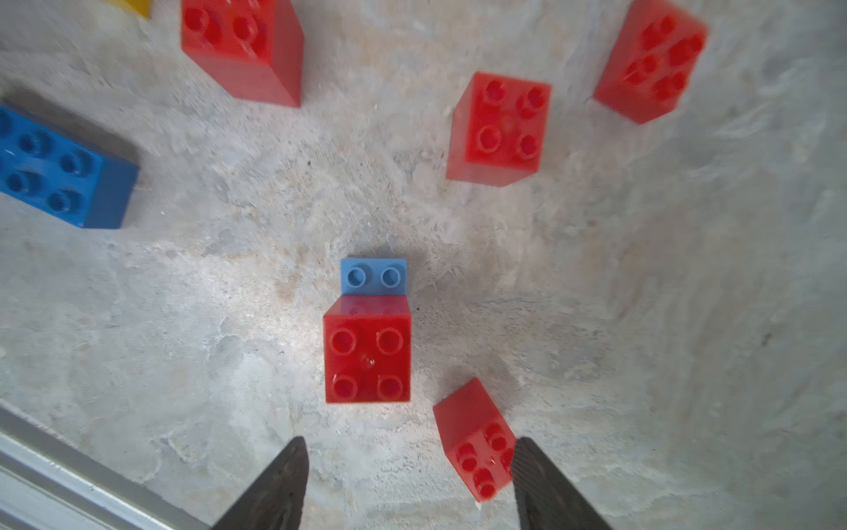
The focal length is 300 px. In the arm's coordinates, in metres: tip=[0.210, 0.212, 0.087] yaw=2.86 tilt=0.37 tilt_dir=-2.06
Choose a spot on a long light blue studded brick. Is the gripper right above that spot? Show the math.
Long light blue studded brick: at (374, 276)
Where the gripper would land: (402, 359)
Offset right in the picture ≈ -0.016 m
Offset up in the picture ≈ 0.047 m
Picture right, in the arm's axes = (cos(yaw), sin(yaw)) = (cos(2.86), sin(2.86)) = (-0.961, 0.278)
Picture up, in the arm's axes = (-sin(yaw), cos(yaw)) = (-0.278, -0.961)
Move = offset right × picture right + offset up × picture up = -0.016 × (-0.961, 0.278) + 0.047 × (-0.278, -0.961) = (0.002, -0.050) m
Goal = tip + move = (0.210, 0.212) + (0.002, -0.050) = (0.212, 0.162) m
Distance to move = √(0.002² + (-0.050)²) = 0.050 m
Lined up (within 0.02 m)? 0.050 ≥ 0.02, so no
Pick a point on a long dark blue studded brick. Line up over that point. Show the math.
Long dark blue studded brick: at (60, 169)
Where the gripper would land: (402, 359)
Offset right in the picture ≈ -0.143 m
Offset up in the picture ≈ 0.089 m
Picture right, in the arm's axes = (cos(yaw), sin(yaw)) = (cos(2.86), sin(2.86)) = (-0.961, 0.278)
Picture up, in the arm's axes = (-sin(yaw), cos(yaw)) = (-0.278, -0.961)
Move = offset right × picture right + offset up × picture up = -0.143 × (-0.961, 0.278) + 0.089 × (-0.278, -0.961) = (0.113, -0.125) m
Goal = tip + move = (0.210, 0.212) + (0.113, -0.125) = (0.323, 0.087) m
Distance to move = √(0.113² + (-0.125)²) = 0.169 m
Already lined up (within 0.02 m)? 0.169 ≥ 0.02, so no
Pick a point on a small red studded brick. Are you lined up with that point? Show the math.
Small red studded brick: at (367, 358)
Where the gripper would land: (402, 359)
Offset right in the picture ≈ -0.016 m
Offset up in the picture ≈ 0.022 m
Picture right, in the arm's axes = (cos(yaw), sin(yaw)) = (cos(2.86), sin(2.86)) = (-0.961, 0.278)
Picture up, in the arm's axes = (-sin(yaw), cos(yaw)) = (-0.278, -0.961)
Move = offset right × picture right + offset up × picture up = -0.016 × (-0.961, 0.278) + 0.022 × (-0.278, -0.961) = (0.009, -0.026) m
Goal = tip + move = (0.210, 0.212) + (0.009, -0.026) = (0.219, 0.186) m
Distance to move = √(0.009² + (-0.026)²) = 0.028 m
Lined up (within 0.02 m)? 0.028 ≥ 0.02, so no
